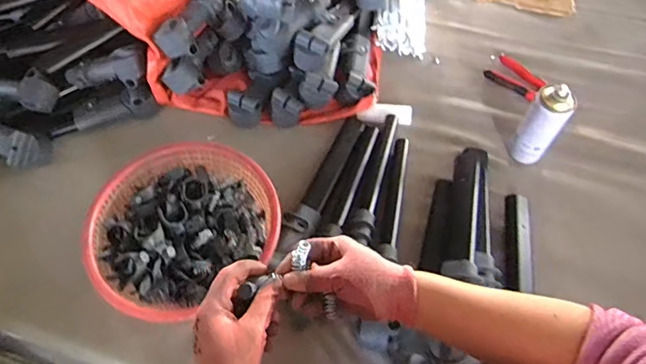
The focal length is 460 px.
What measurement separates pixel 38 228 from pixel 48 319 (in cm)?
17.9

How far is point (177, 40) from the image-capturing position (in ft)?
2.792

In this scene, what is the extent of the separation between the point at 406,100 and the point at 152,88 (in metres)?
0.527

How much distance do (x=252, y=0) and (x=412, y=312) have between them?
66.3 cm

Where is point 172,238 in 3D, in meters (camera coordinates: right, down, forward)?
(-0.245, 0.091, 0.755)

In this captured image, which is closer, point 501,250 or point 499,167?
point 501,250

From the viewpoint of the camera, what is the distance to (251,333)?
0.427m

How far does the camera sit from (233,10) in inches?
36.12

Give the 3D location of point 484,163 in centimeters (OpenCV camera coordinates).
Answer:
(31.6, -3.7, 90.5)

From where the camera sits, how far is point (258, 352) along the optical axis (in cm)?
42.8

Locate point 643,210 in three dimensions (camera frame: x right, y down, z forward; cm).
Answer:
(60.0, 5.4, 86.7)

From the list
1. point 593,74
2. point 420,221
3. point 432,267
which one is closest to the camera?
point 432,267

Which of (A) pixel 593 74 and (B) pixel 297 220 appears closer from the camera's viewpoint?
(B) pixel 297 220

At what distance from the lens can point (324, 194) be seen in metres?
0.841

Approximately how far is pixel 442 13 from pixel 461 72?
0.169 metres

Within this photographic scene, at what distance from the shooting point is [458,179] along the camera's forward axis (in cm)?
86.0

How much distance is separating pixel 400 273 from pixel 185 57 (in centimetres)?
61.9

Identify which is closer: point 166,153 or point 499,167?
point 166,153

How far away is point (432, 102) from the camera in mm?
999

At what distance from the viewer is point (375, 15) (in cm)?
103.6

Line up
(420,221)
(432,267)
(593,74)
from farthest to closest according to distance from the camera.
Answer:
(593,74)
(420,221)
(432,267)

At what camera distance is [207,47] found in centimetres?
94.3

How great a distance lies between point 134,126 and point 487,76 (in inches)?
30.67
